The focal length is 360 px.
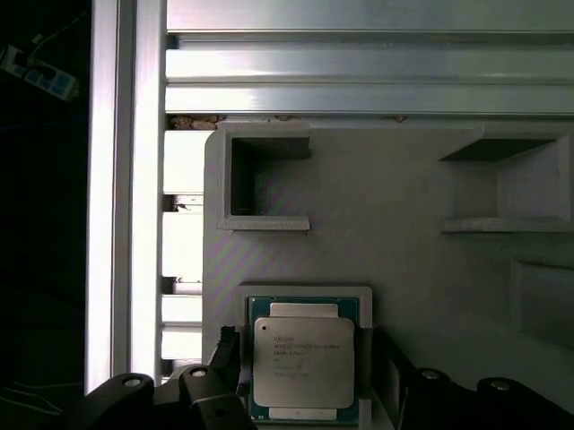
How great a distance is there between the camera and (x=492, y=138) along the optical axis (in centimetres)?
12.6

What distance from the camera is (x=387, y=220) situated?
163 mm

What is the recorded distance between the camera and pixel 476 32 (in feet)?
0.56

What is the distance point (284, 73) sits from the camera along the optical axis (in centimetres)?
17.3

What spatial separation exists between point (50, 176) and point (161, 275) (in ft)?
3.44

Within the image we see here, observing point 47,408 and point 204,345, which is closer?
point 204,345

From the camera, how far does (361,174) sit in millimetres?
164

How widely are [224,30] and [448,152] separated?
121 mm

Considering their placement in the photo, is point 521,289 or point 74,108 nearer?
point 521,289

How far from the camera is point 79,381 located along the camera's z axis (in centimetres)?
100.6

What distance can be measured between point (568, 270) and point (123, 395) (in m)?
0.16

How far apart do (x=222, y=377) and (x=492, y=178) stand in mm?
143

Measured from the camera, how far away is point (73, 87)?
1.01 metres

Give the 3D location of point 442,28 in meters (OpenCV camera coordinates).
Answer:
(0.076, -0.094, 0.170)

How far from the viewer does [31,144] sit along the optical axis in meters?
1.01

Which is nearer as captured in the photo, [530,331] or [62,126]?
[530,331]

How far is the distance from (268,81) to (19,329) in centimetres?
119.1

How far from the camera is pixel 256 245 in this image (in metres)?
0.16

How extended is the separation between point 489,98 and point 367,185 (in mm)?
75

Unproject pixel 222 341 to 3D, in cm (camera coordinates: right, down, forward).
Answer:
(-2.5, 4.8, 14.0)

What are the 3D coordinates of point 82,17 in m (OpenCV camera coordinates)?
(-0.588, -0.592, 1.016)
